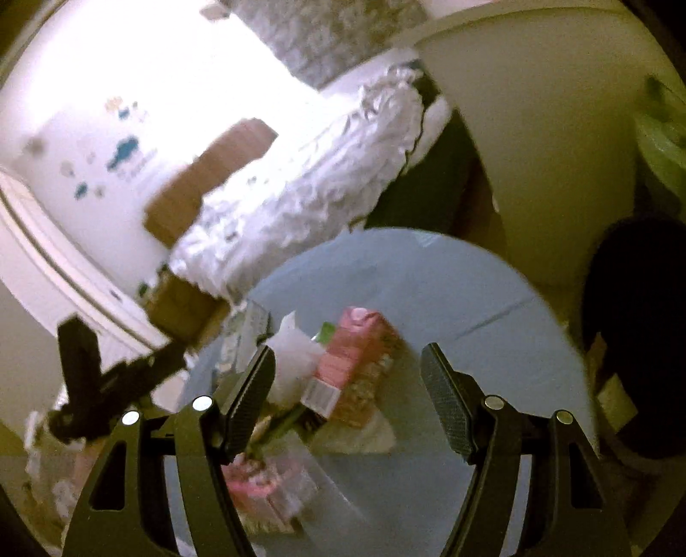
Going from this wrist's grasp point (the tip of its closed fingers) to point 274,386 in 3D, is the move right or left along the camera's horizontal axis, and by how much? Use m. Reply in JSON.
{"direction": "left", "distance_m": 0.059}

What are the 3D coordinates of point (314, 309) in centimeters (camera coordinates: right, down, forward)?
(-3.8, 3.1, 33.7)

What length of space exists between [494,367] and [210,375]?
0.411 metres

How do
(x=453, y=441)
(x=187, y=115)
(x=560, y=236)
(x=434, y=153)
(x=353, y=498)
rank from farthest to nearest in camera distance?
(x=187, y=115), (x=434, y=153), (x=560, y=236), (x=353, y=498), (x=453, y=441)

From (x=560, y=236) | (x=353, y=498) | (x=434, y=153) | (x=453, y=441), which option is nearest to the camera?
(x=453, y=441)

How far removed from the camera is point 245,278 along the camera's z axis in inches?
24.78

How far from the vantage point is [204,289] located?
1.655 meters

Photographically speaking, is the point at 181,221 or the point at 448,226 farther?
the point at 181,221

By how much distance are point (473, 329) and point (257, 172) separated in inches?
90.01

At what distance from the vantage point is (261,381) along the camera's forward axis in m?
0.097

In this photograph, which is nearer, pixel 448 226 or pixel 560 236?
pixel 560 236

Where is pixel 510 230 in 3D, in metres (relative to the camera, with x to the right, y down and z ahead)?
(0.439, -0.146, 0.592)

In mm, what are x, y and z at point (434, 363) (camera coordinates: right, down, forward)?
(36, 31, 98)

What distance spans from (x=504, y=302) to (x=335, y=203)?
569 millimetres

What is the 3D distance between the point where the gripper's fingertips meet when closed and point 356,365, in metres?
0.069

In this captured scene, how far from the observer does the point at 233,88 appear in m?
2.021

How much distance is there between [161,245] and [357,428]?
2.524 metres

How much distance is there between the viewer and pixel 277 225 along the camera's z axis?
2.298ft

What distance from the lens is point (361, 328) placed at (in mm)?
206

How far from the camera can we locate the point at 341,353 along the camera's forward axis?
0.660 feet

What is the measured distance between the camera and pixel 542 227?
1.672 ft

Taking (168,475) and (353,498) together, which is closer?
(353,498)

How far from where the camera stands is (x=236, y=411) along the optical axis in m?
0.074

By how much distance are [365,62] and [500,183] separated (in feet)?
5.117

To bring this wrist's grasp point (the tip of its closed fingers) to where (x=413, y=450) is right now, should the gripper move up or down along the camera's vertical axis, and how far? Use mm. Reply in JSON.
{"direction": "down", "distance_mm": 87}

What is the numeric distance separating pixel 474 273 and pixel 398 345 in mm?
97

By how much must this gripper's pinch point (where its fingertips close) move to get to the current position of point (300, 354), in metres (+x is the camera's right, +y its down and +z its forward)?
(-0.037, 0.020, 0.081)
